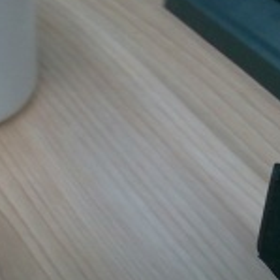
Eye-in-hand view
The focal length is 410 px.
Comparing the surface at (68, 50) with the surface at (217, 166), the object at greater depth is the surface at (68, 50).
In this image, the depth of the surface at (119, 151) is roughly 18 centimetres.
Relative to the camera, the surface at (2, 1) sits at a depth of 14 centimetres.
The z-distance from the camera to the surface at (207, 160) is 18 centimetres.
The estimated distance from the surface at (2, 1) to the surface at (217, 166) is 11 centimetres.
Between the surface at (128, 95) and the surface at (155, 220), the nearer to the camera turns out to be the surface at (155, 220).
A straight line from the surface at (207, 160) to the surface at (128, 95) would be 5 centimetres long.
